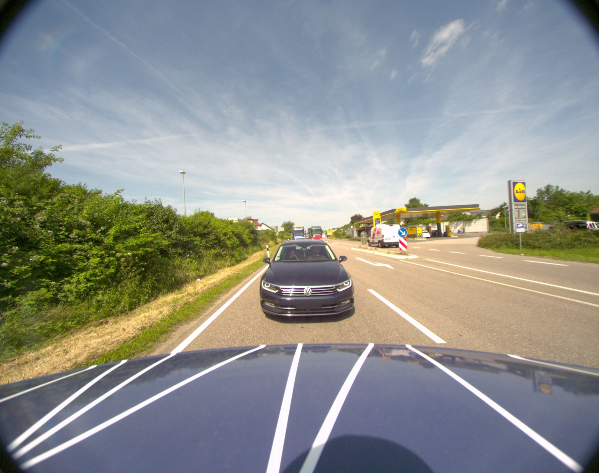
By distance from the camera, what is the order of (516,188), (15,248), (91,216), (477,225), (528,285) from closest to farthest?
(15,248) < (528,285) < (91,216) < (516,188) < (477,225)

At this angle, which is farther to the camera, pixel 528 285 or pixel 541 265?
pixel 541 265

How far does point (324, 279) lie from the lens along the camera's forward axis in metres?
3.98

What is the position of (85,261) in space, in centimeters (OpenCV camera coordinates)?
(-621, 64, 606)

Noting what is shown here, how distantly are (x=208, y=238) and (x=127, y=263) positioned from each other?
26.4ft

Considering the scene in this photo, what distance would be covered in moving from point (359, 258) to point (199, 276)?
1001 centimetres

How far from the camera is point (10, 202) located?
534 centimetres

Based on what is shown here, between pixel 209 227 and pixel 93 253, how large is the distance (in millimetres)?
9358

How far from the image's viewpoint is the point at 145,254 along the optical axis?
7.04 m

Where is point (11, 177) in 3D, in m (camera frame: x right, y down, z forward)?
(-8.68, -1.85, 6.32)

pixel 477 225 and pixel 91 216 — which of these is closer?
pixel 91 216

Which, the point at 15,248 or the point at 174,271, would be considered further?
the point at 174,271

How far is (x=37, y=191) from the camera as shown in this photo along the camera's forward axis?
21.8 feet

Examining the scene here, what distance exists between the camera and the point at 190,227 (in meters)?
13.5

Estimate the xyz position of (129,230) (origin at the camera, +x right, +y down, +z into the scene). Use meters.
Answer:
(-5.48, -0.27, 6.72)

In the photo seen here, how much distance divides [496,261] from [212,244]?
55.8 ft

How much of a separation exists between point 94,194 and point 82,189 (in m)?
0.47

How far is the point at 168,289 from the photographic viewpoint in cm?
815

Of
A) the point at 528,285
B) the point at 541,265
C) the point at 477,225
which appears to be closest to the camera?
the point at 528,285

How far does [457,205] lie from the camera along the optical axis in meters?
39.6

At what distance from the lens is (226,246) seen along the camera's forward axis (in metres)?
17.1

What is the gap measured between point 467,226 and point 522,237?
44.9m

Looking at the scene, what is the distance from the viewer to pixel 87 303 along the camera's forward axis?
5782 mm
